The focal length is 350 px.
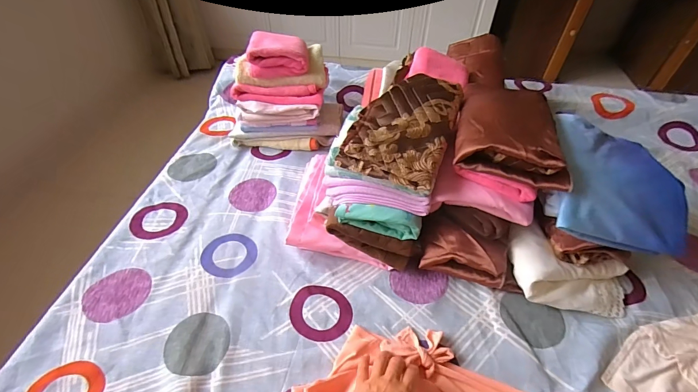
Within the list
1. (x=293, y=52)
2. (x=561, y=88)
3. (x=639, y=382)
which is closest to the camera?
(x=639, y=382)

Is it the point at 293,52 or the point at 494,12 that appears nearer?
the point at 293,52

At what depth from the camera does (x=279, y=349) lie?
1.637 feet

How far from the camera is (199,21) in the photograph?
1676mm

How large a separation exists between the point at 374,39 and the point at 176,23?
919 millimetres

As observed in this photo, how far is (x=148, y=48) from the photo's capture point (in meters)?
1.64

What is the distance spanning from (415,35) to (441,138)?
4.298 ft

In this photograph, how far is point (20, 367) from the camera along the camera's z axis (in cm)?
47.6

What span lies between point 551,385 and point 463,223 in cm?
24.3

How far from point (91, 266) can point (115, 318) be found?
0.12 m

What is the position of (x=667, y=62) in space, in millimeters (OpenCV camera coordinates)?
(1375, -576, 1520)

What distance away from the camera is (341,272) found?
23.04 inches

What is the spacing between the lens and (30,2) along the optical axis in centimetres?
105.1

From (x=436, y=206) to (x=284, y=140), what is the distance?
1.288ft

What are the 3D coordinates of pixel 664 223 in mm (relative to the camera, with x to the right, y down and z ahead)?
(421, 37, 469)

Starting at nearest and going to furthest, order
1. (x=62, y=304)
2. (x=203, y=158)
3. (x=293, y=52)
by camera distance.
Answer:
(x=62, y=304), (x=293, y=52), (x=203, y=158)

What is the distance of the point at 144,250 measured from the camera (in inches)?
24.22

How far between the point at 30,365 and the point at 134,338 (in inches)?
5.12

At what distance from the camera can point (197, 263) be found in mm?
601

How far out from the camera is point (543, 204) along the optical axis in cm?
53.5

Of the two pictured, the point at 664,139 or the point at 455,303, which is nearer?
the point at 455,303

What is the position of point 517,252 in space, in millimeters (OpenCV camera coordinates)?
(260, 88, 544)
